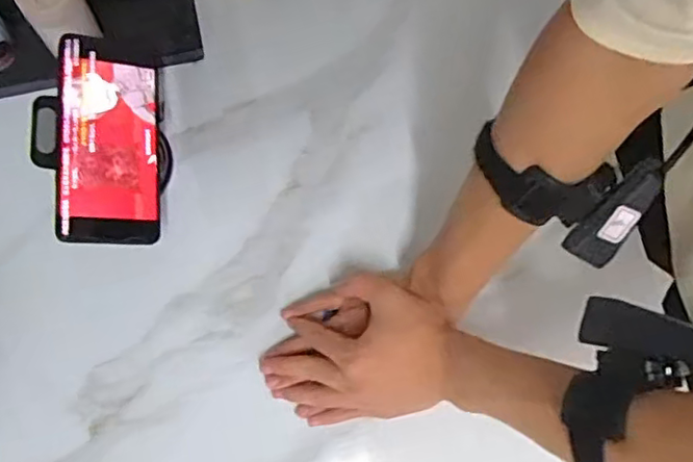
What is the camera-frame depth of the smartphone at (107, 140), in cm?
49.8
